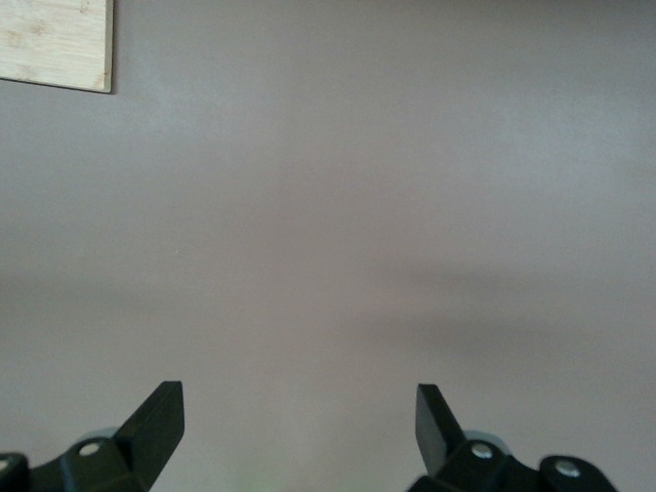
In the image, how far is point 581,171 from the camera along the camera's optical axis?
545mm

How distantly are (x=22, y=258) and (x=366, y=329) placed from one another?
1.665 ft

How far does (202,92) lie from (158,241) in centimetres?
21.4

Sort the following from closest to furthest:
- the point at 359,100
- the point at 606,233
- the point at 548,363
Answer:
the point at 359,100 → the point at 606,233 → the point at 548,363

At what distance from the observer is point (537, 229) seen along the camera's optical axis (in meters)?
0.56

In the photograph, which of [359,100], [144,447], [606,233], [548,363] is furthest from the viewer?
[548,363]

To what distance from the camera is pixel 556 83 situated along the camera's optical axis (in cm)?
52.3

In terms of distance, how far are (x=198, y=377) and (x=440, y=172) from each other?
0.47 meters

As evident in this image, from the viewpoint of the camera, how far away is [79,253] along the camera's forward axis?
1.848 ft

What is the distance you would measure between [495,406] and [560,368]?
11.3 cm

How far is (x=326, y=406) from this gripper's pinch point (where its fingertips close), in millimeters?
486

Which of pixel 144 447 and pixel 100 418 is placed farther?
pixel 100 418

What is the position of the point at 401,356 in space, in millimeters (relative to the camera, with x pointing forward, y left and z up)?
(597, -106, -164)

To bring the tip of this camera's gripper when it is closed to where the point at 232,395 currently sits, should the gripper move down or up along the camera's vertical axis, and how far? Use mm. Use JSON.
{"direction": "down", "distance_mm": 167}

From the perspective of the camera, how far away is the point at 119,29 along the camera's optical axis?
19.93 inches

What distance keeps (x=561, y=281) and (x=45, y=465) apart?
62.5 centimetres

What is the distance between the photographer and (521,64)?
0.52 meters

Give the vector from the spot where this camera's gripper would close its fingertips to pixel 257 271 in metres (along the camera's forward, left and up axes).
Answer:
(0.407, 0.094, 0.026)

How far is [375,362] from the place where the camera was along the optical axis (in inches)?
23.57

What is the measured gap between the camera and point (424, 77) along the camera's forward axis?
52.2cm

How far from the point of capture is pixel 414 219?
55.8 cm

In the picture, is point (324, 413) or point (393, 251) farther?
point (324, 413)

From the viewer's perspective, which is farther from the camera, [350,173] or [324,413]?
[324,413]

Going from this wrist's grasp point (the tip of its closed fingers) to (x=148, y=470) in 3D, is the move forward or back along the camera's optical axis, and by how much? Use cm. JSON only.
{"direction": "back", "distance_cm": 4.1}

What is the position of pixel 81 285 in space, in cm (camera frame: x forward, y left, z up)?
(57.2, 36.3, -5.5)

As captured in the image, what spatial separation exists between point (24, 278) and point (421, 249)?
1.889 feet

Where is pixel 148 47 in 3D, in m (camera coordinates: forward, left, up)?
(0.511, 0.237, 0.260)
